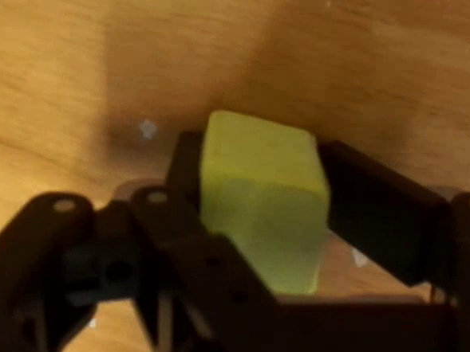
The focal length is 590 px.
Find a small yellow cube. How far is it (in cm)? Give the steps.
Location: (265, 220)
Endpoints: (198, 190), (327, 217)
Span in pixels = √((327 − 198)² + (217 − 190)²) = 132 px
Real span ≈ 3.0 cm
Depth = focal length × real span / span in pixels = 590 × 3.0 / 132 = 13.4 cm
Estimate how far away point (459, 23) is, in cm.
14.7
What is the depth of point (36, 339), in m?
0.106
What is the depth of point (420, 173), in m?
0.164
